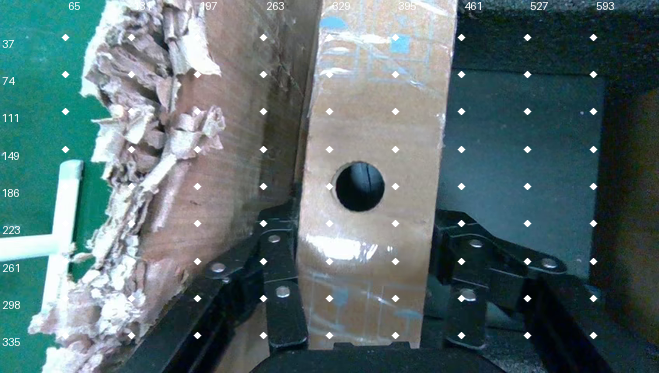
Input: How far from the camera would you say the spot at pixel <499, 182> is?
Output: 323mm
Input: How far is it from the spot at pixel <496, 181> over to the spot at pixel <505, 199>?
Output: 19mm
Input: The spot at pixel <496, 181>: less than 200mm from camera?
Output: no
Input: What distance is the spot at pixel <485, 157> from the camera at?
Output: 325mm
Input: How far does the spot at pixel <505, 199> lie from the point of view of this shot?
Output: 323mm
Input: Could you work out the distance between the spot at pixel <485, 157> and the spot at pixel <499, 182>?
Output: 28mm
